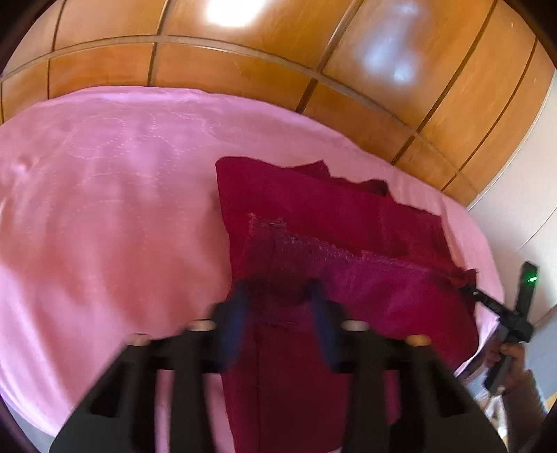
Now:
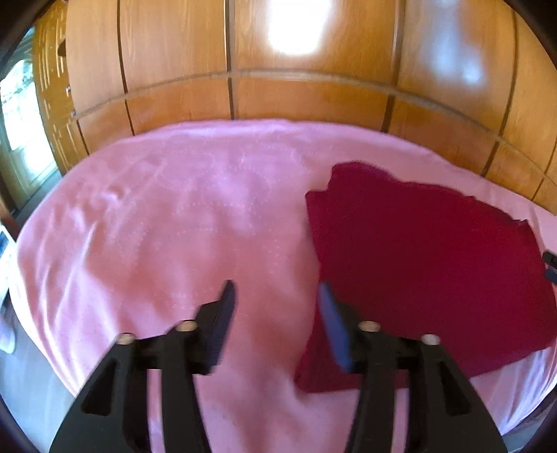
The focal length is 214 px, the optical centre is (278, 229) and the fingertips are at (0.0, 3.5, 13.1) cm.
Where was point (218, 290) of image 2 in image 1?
[128, 267]
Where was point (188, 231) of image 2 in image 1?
[94, 203]
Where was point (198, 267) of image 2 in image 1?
[107, 244]
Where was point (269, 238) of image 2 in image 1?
[176, 209]
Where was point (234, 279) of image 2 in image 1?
[143, 254]
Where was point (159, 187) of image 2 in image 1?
[67, 156]
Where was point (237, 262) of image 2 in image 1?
[144, 235]
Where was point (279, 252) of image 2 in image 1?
[186, 225]
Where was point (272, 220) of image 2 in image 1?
[178, 190]
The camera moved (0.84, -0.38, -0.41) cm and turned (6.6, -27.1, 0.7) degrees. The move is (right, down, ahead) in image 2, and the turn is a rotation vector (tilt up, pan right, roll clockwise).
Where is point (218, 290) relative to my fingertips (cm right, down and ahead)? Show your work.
Same point in image 1: (128, 267)
Lens distortion: too large to triangulate
Depth ~ 18.3 cm
Right of the camera ~ -5.4 cm
Down from the camera ~ 5.5 cm
Offset = (right, down, depth) - fingertips = (-5.4, 5.5, 18.3) - (0.0, 3.5, 13.1) = (-5.4, 2.0, 5.2) cm
Would the fingertips close on that exact spot? no
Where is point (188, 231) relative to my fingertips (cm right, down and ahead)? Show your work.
Same point in image 1: (94, 203)
Lens distortion: too large to triangulate
Depth ~ 23.3 cm
Right of the camera ~ -10.5 cm
Down from the camera ~ 0.1 cm
Offset = (right, down, depth) - fingertips = (-10.5, 0.1, 23.3) - (0.0, 3.5, 13.1) = (-10.5, -3.4, 10.2) cm
Would the fingertips close on that exact spot? no
